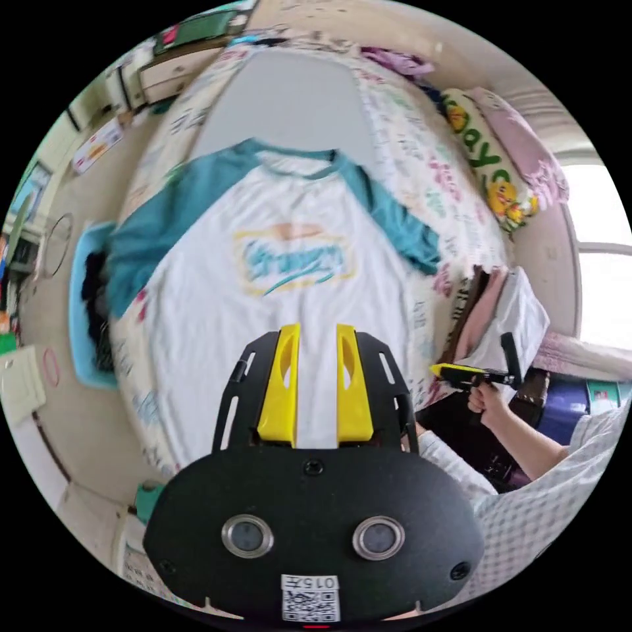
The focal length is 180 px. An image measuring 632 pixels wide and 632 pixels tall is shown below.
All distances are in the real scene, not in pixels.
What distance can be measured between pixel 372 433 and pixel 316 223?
0.357 meters

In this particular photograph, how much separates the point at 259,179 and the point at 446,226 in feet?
1.902

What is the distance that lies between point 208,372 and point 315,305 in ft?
0.744

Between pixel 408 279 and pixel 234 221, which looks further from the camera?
pixel 408 279

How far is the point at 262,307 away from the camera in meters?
0.308

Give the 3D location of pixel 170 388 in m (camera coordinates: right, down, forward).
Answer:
(-0.266, 0.118, 0.257)

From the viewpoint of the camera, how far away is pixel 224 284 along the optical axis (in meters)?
0.285

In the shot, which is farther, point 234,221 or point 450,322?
point 450,322

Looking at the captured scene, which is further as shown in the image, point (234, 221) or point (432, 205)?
point (432, 205)

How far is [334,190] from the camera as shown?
332 millimetres

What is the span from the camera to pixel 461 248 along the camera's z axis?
51.7 centimetres

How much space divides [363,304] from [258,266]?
21.7cm

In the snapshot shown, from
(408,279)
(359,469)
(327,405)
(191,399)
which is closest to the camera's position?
(359,469)

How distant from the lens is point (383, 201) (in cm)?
37.3

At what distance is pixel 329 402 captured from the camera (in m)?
0.356

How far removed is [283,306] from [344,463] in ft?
0.952

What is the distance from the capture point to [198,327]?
0.274 metres

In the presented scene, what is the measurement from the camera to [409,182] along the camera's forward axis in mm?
421

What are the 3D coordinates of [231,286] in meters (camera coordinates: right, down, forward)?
(-0.146, -0.061, 0.289)

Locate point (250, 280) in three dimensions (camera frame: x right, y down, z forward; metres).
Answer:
(-0.115, -0.072, 0.299)

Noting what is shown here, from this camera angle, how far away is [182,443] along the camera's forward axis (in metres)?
0.262

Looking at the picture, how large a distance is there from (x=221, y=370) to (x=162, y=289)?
0.585 ft

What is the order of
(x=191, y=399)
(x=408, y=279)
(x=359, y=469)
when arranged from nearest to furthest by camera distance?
1. (x=359, y=469)
2. (x=191, y=399)
3. (x=408, y=279)
